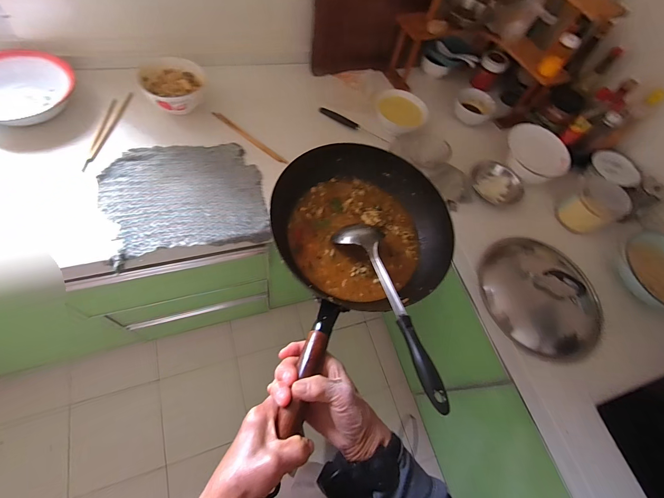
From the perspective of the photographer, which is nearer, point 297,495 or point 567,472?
point 297,495

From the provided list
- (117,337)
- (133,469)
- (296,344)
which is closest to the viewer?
(296,344)

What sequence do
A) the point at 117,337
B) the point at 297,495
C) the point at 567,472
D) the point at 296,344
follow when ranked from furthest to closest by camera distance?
the point at 117,337, the point at 567,472, the point at 297,495, the point at 296,344

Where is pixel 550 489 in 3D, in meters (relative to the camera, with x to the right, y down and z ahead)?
(0.697, 0.770, 1.003)

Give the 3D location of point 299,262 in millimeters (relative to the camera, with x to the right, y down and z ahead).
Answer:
(-54, 23, 513)

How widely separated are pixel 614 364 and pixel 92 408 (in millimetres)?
1649

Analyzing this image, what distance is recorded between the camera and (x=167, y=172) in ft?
2.41

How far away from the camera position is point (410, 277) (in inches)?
21.15

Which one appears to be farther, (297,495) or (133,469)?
(133,469)

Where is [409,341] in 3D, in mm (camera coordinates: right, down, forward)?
(101, 120, 408)

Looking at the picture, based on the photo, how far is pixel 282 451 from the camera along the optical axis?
0.32m

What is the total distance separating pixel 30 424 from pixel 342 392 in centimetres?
137.0

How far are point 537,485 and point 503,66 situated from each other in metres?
1.35

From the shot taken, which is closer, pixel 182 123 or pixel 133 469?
pixel 182 123

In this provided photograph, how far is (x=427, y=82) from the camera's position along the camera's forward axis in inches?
42.01

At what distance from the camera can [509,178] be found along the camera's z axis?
2.789 feet

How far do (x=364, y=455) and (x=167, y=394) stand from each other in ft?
3.64

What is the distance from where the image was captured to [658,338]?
68.5 cm

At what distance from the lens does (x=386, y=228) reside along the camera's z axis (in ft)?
1.88

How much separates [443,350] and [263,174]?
1.09m

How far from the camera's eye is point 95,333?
1660 mm

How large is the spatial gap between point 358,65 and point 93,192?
79.9 centimetres

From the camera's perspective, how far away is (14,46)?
0.77 metres
